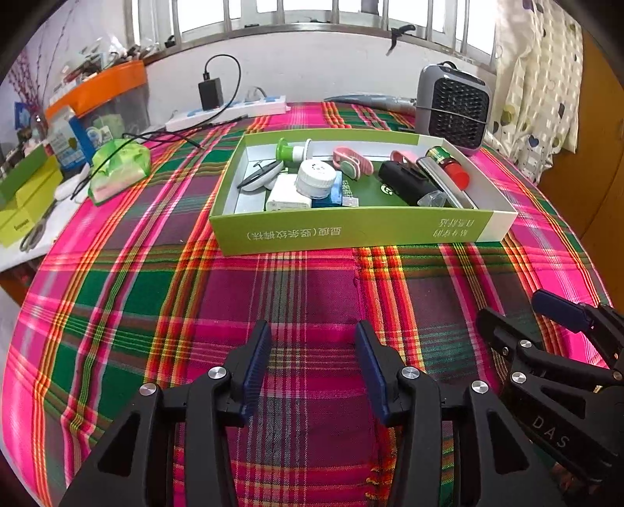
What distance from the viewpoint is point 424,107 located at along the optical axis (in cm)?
24.7

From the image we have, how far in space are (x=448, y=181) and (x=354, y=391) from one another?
187mm

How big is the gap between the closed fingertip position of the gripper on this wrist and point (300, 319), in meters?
0.007

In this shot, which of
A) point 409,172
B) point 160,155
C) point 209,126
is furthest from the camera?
point 209,126

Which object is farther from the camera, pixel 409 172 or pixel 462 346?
pixel 409 172

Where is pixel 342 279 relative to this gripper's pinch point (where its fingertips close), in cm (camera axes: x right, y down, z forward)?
(1.9, -2.6, 1.7)

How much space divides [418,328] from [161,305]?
0.526 feet

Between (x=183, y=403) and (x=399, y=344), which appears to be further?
(x=399, y=344)

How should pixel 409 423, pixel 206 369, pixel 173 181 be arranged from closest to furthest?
pixel 409 423 < pixel 206 369 < pixel 173 181

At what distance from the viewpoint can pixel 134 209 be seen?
0.208 metres

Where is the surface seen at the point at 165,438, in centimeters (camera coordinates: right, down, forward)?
(-4.7, 5.6, 5.2)

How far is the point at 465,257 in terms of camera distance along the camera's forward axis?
15.8 centimetres

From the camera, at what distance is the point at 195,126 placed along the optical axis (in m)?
0.375

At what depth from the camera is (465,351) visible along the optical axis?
0.371 feet

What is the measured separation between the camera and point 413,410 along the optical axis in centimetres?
5.7

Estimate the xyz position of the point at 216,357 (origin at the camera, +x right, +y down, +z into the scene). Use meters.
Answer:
(-0.051, 0.049, 0.115)

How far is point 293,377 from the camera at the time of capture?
11.0 centimetres

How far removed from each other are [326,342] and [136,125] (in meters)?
0.683

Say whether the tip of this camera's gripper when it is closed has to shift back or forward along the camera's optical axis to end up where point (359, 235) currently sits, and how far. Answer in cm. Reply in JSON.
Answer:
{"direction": "forward", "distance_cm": 2.2}

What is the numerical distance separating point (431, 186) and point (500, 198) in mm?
71

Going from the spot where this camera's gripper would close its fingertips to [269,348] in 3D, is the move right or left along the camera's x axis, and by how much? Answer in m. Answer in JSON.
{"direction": "left", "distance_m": 0.020}

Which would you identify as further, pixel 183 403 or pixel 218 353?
pixel 218 353

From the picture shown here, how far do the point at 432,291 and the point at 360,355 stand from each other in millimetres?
72

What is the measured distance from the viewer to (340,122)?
13.79 inches

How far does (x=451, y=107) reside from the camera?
234mm

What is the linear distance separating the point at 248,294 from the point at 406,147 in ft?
0.785

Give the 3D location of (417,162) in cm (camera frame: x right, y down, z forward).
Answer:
(9.7, -9.5, 19.2)
